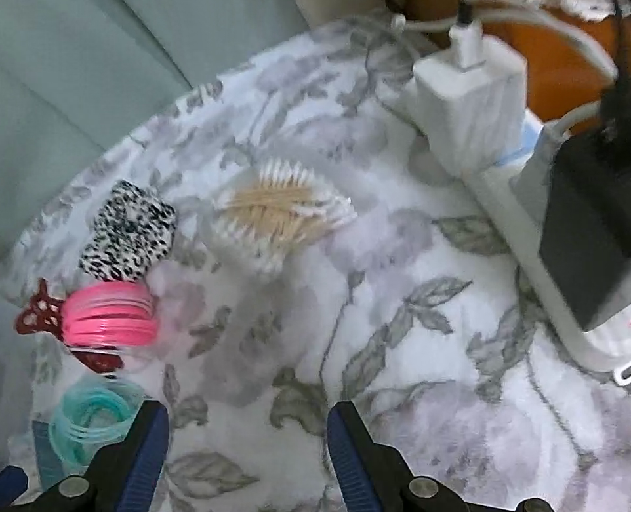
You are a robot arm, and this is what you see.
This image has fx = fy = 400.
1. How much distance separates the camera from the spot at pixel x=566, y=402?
0.141 m.
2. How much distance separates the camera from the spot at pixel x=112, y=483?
0.068 m.
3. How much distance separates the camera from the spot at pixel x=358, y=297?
0.205 m.
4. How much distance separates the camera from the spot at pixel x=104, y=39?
0.274 m.
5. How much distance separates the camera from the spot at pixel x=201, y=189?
0.301 m.
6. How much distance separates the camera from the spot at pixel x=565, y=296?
0.134 m.
